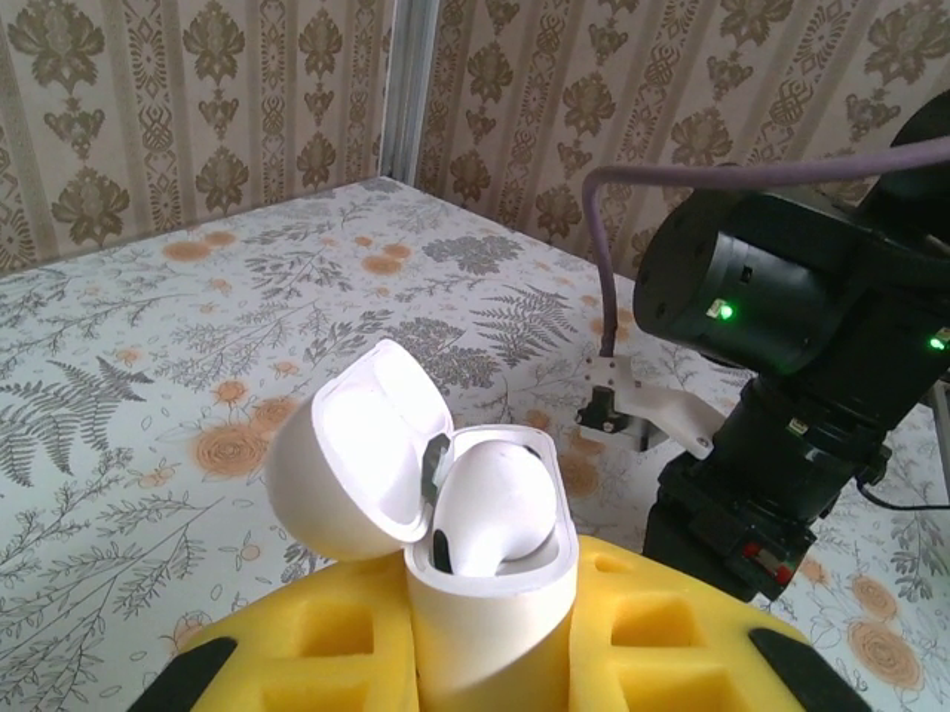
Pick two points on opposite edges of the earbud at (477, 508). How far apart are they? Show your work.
Physical span ≈ 1.5 cm
Edge pixels: (435, 508), (555, 508)
Apparent span = 555 - 435 = 120 px
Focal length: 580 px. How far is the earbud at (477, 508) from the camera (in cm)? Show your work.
Depth = focal length · physical span / apparent span = 580 · 1.5 / 120 = 7.2 cm
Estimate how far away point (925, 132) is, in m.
0.215
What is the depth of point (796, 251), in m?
0.205
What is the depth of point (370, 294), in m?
0.541
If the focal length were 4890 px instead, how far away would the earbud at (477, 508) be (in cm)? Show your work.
Depth = focal length · physical span / apparent span = 4890 · 1.5 / 120 = 61.1 cm
